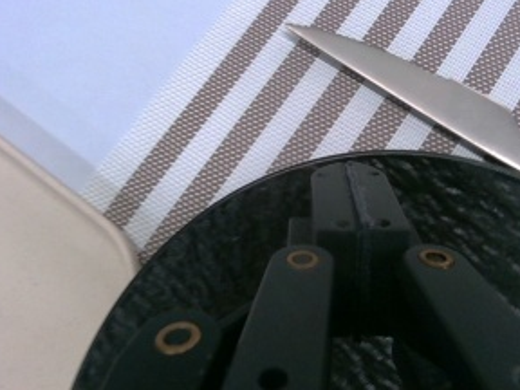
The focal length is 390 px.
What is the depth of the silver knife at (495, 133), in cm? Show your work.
True span ≈ 2.0 cm
Edges: (485, 153), (509, 110)
Span in pixels = √((509 − 485)² + (153 − 110)²) = 49 px
Distance from the camera = focal length × true span / span in pixels = 390 × 2.0 / 49 = 15.9 cm
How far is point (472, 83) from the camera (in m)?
0.161
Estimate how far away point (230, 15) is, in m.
0.175
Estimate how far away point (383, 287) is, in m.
0.078
